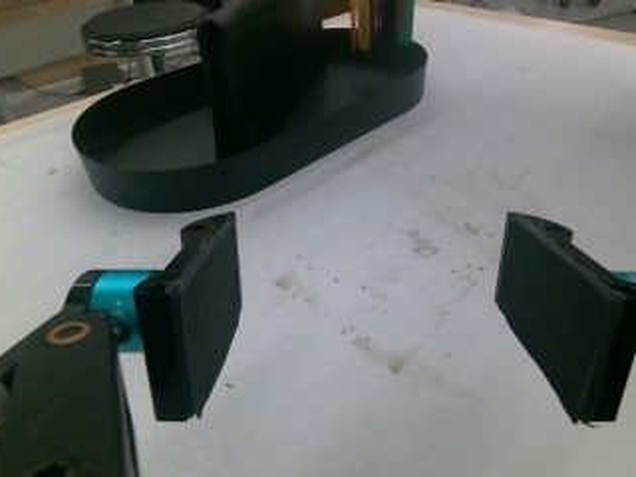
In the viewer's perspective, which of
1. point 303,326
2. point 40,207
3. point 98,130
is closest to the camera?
point 303,326

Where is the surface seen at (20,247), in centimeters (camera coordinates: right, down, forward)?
(-16.8, 0.5, 24.9)

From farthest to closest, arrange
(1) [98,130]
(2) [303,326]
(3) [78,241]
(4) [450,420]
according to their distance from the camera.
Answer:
(1) [98,130], (3) [78,241], (2) [303,326], (4) [450,420]

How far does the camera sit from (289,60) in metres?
0.327

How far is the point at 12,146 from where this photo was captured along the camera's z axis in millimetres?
344

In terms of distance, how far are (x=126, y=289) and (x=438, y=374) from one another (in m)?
0.130

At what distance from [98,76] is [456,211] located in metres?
2.269

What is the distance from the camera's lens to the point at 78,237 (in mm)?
251

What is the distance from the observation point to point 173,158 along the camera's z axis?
1.029 ft

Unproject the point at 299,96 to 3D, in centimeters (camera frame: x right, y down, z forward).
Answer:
(-1.6, -11.9, 36.2)

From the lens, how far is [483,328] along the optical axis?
186mm

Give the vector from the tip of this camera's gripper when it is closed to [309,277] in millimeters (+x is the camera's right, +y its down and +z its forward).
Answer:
(-18, 12, 103)

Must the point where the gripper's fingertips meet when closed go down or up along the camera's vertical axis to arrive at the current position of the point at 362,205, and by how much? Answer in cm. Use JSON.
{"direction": "up", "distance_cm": 2.7}

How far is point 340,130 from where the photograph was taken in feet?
0.983

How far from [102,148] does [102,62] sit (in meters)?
2.166

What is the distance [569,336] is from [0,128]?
0.454m

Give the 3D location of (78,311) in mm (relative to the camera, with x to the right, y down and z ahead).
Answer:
(-45, 14, 82)

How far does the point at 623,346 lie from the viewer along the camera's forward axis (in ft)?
0.222

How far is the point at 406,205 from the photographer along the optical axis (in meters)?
0.254

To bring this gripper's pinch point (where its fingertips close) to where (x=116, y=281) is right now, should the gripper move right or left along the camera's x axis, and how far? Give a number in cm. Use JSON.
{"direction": "left", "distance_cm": 5.3}

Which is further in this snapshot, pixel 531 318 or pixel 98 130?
pixel 98 130

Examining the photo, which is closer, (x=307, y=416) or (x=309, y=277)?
(x=307, y=416)

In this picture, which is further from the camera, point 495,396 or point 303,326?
point 303,326

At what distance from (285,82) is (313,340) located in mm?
214

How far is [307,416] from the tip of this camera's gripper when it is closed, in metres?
0.079

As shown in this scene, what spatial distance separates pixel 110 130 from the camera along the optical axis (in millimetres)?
331

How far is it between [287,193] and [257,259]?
0.193 ft
